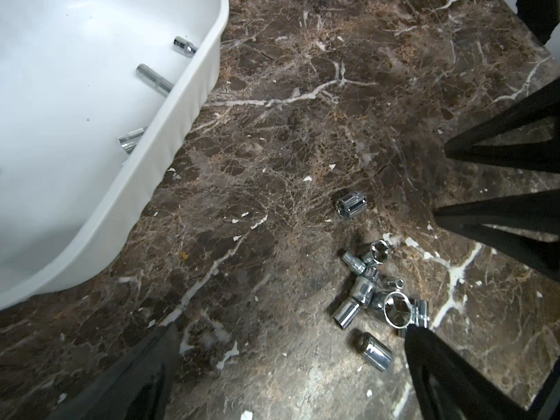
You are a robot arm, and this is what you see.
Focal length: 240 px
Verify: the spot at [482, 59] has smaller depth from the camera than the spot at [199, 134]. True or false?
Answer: false
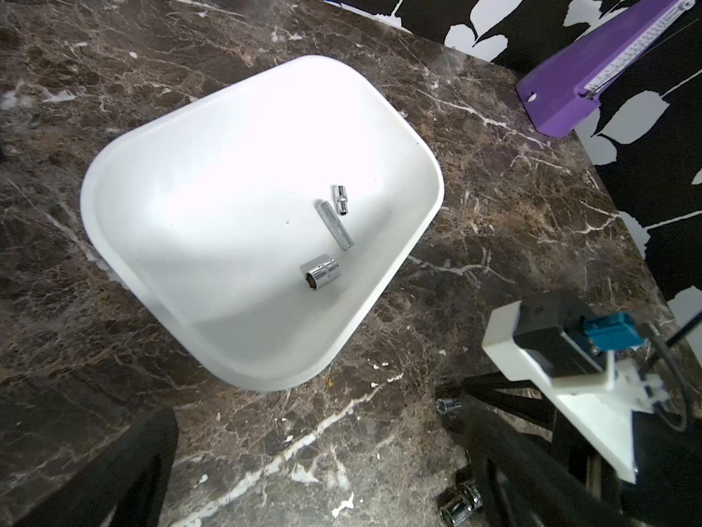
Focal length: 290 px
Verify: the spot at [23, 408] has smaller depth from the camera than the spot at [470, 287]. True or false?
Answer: true
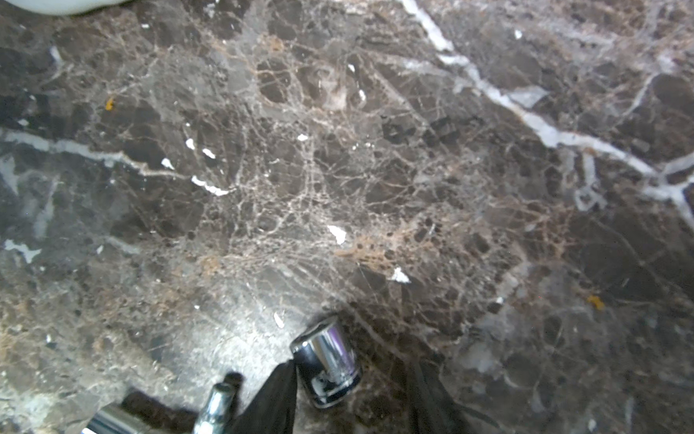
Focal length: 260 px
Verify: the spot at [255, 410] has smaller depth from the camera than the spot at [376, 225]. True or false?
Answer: true
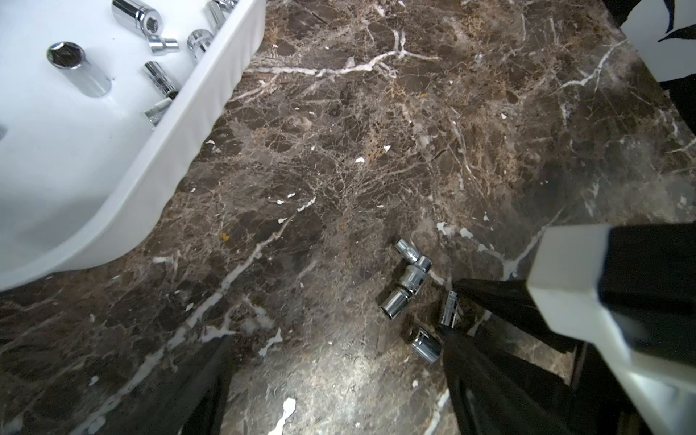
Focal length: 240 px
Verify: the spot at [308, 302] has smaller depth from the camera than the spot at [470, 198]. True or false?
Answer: true
